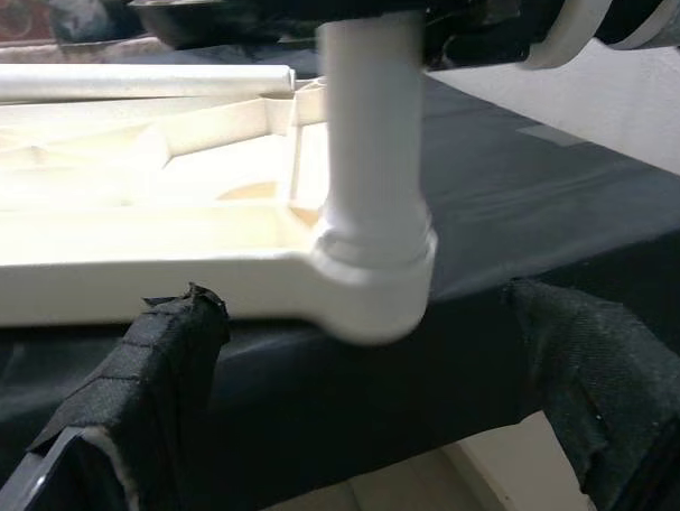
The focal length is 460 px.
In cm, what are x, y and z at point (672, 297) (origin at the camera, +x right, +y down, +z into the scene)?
(20.6, 2.6, 27.7)

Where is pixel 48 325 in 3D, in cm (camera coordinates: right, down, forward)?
(-13.7, 3.3, 21.0)

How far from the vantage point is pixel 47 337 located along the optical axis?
206 mm

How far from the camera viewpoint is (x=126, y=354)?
0.07 m

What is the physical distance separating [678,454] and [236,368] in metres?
0.16

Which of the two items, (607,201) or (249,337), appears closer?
(249,337)

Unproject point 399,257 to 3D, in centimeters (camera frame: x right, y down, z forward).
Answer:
(2.4, 0.1, 18.1)

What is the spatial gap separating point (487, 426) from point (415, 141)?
0.18 meters

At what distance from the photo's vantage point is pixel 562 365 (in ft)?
0.27

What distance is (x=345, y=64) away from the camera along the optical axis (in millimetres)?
142

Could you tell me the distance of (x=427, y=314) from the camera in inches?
8.53

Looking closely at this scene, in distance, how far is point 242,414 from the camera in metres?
0.20

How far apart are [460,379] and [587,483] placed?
0.17m

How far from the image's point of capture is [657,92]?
0.39 metres

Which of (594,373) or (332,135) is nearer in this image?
(594,373)

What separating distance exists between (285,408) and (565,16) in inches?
7.25

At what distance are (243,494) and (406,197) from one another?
0.553 ft

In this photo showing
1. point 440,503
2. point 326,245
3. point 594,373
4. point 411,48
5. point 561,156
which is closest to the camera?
point 594,373

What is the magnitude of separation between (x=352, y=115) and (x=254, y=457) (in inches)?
6.48

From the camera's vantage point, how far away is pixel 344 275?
184 mm

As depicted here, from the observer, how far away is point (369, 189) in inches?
6.51

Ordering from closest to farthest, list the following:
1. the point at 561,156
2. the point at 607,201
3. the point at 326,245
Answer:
the point at 326,245
the point at 607,201
the point at 561,156

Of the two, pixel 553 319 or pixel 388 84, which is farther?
pixel 388 84
